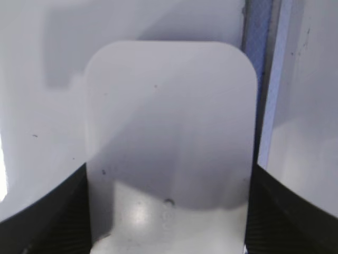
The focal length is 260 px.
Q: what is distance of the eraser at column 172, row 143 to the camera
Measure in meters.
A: approx. 0.096 meters
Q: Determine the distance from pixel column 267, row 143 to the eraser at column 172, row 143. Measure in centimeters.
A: approx. 5.7 centimeters
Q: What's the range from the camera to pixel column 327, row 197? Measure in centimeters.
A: approx. 14.7 centimeters
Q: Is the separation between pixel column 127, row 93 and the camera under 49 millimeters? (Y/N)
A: N
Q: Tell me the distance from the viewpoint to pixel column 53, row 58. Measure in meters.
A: approx. 0.119 meters
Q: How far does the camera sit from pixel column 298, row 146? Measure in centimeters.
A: approx. 13.8 centimeters
